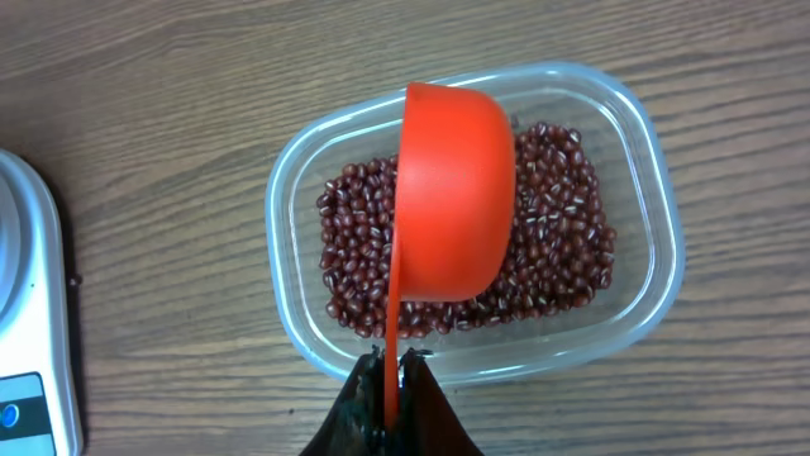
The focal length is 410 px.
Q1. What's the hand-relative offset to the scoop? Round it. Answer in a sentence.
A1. The three-part move needed to put the fingertips on the scoop is 1 cm right, 3 cm up and 3 cm forward.

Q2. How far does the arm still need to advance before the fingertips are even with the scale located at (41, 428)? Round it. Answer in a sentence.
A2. The along-axis distance from the fingertips to the scale works out to 10 cm.

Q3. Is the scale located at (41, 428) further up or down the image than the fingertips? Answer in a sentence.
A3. The scale located at (41, 428) is further down in the image.

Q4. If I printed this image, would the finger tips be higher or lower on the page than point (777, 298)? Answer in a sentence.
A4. The finger tips are lower in the image.

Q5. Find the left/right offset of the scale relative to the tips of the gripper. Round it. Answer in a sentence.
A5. Laterally, the scale lies away from the gripper tips by 22 cm left.

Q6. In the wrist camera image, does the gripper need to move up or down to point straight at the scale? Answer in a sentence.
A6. Going by the hand-eye camera, the hand must shift toward the scale down.

